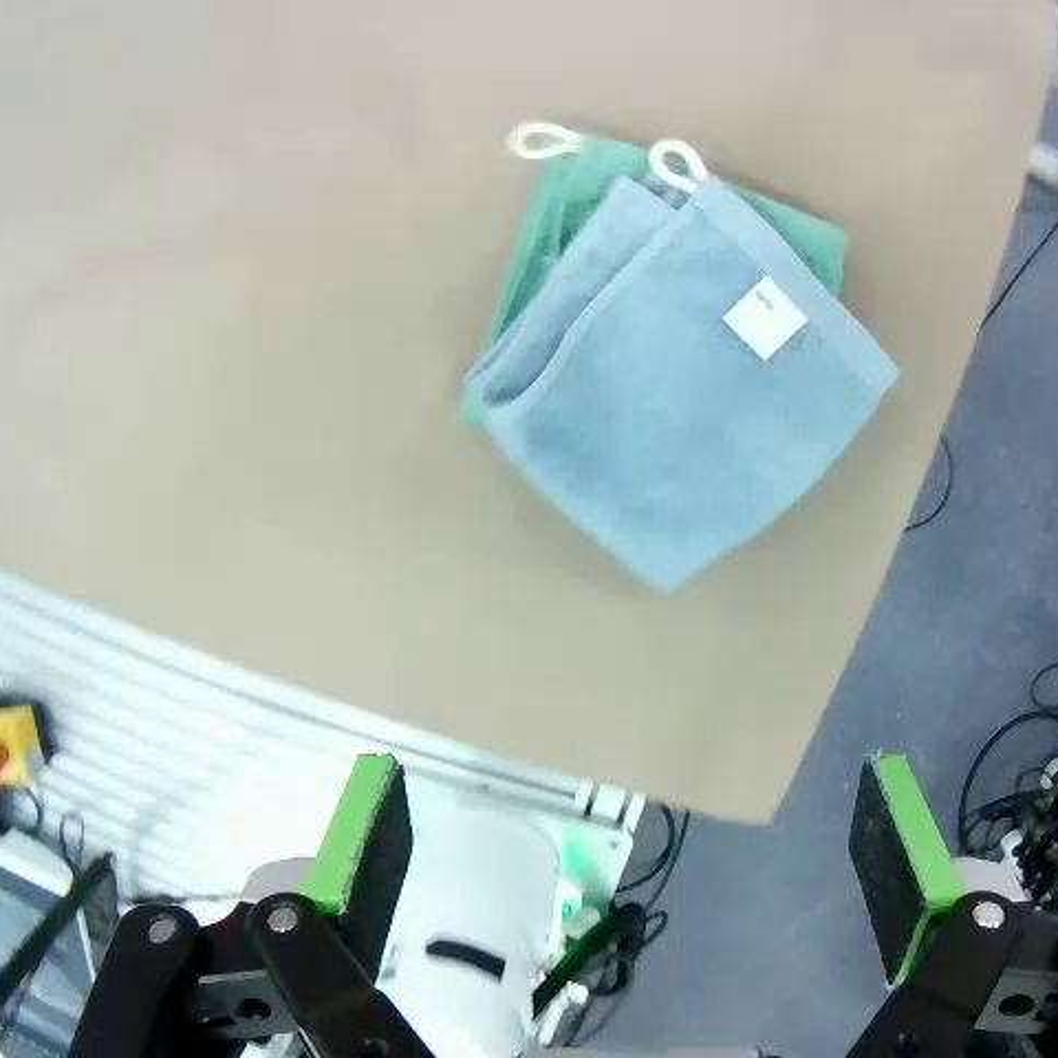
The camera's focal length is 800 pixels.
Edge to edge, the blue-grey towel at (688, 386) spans 7.1 inches.
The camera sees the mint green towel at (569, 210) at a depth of 15.7 inches.
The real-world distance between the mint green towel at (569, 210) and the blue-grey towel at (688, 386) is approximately 4.5 inches.
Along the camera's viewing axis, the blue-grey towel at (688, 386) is 16.4 inches out.
